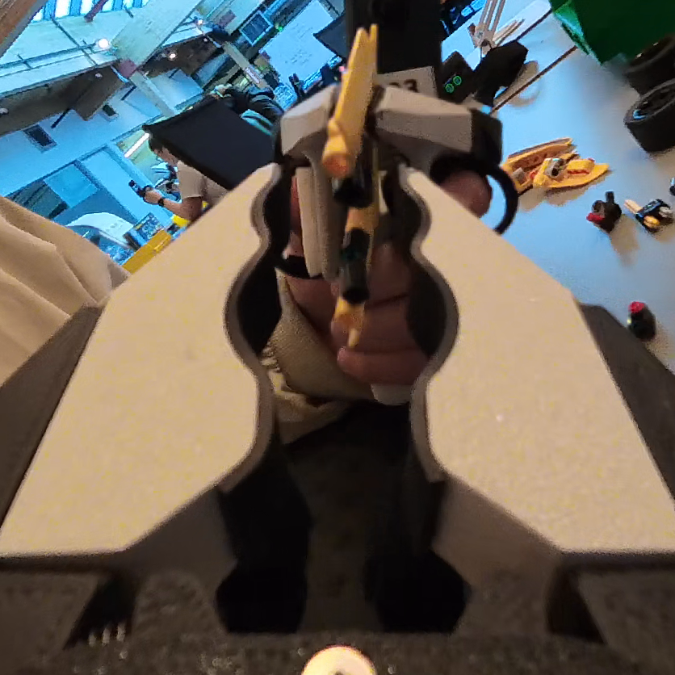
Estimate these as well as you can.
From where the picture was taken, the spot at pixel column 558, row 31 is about 79 cm away.
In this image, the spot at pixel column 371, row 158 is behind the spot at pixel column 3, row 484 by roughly 9 cm.
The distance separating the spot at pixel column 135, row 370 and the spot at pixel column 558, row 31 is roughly 87 cm.
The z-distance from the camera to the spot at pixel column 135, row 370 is 9 cm.
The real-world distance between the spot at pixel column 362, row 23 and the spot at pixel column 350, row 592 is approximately 24 cm.
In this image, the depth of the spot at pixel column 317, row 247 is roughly 21 cm.
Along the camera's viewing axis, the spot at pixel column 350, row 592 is 25 cm out.
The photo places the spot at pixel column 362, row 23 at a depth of 29 cm.
